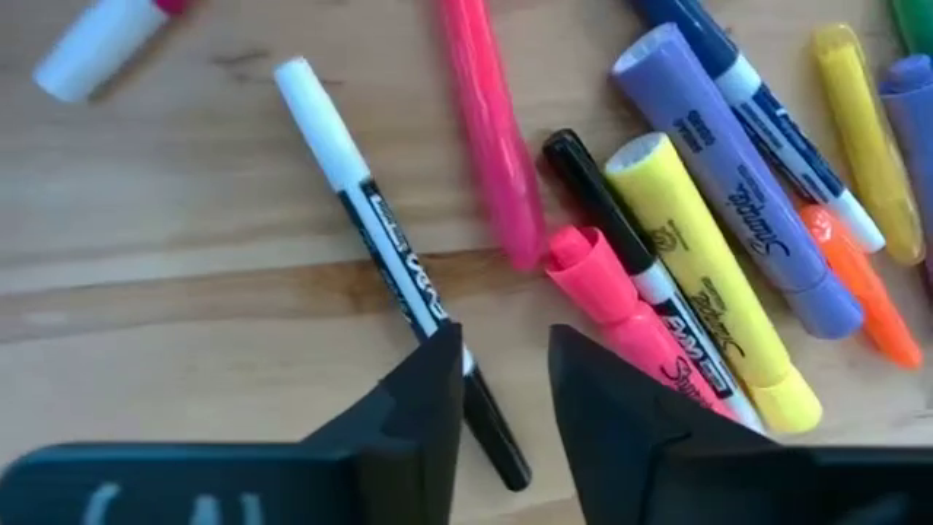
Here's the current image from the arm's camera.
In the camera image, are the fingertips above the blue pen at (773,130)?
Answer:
no
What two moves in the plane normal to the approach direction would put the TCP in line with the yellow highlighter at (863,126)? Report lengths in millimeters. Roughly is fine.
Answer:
right 110; up 47
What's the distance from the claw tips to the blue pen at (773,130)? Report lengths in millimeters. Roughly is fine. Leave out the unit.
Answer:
99
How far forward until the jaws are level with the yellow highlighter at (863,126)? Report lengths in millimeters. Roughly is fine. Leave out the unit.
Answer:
52
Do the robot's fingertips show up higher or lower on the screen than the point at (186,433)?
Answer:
higher
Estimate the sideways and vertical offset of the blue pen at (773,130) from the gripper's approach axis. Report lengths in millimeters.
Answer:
right 76; up 46
